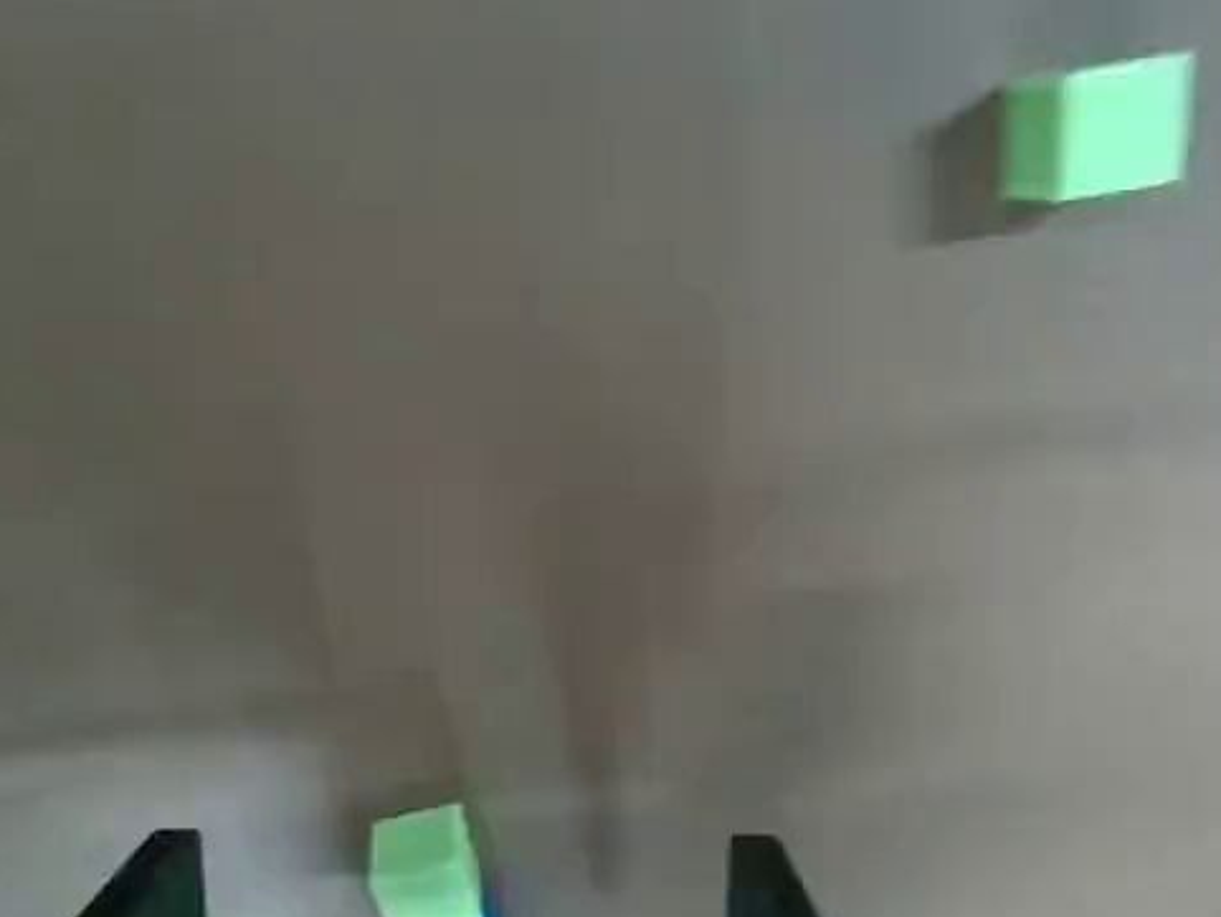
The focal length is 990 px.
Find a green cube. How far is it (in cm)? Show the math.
Position in the image: (1093, 127)
Opposite edges: (1090, 67), (1108, 192)
Size in the image = sqrt((1108 - 1090)**2 + (192 - 67)**2) = 126 px
True size ~ 2.1 cm
Distance = focal length * true size / size in the image = 990 * 2.1 / 126 = 16.5 cm
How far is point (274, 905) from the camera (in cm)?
22.4
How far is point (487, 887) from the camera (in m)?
0.225
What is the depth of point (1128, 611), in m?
0.212
